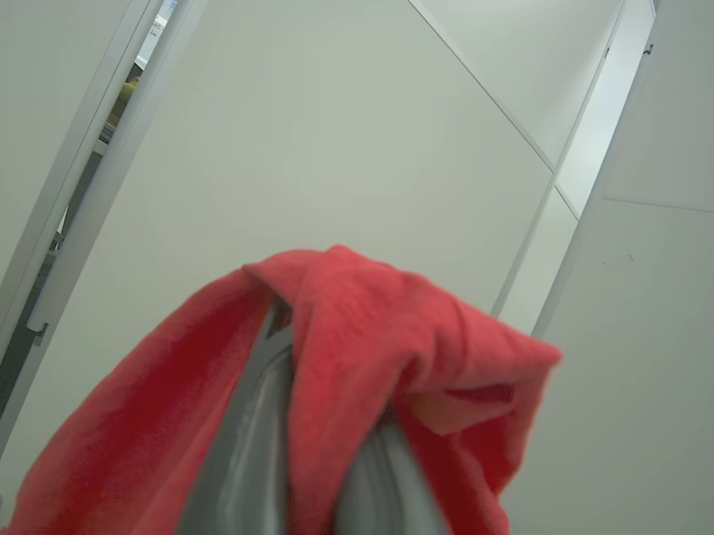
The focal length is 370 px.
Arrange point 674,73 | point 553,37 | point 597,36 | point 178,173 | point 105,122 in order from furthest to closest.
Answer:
1. point 597,36
2. point 553,37
3. point 674,73
4. point 178,173
5. point 105,122

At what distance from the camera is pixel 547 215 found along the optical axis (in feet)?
3.69

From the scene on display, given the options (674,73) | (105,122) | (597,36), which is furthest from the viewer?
(597,36)

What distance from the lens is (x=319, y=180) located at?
2.164 ft

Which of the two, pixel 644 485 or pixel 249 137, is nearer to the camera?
pixel 249 137

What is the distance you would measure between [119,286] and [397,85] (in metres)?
0.61

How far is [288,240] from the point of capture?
649 millimetres

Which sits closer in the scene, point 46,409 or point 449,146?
point 46,409

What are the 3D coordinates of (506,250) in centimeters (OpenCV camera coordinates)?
(45.6, -5.4, 117.8)

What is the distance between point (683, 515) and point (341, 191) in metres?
0.85

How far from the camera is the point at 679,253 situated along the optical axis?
0.79m

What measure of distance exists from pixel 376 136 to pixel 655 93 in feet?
2.13

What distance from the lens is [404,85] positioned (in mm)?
721

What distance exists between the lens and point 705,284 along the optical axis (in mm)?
732

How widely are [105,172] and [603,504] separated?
103.4 centimetres

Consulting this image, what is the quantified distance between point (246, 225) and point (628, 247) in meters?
0.81

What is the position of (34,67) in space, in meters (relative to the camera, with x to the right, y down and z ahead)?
(-0.369, -0.232, 0.362)

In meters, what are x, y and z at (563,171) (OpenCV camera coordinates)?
(0.606, -0.286, 1.137)

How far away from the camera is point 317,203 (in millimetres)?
672

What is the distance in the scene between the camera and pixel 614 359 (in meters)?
0.81

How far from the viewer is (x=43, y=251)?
0.42 metres

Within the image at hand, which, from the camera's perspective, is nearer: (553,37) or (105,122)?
(105,122)

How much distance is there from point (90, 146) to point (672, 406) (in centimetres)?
109.3
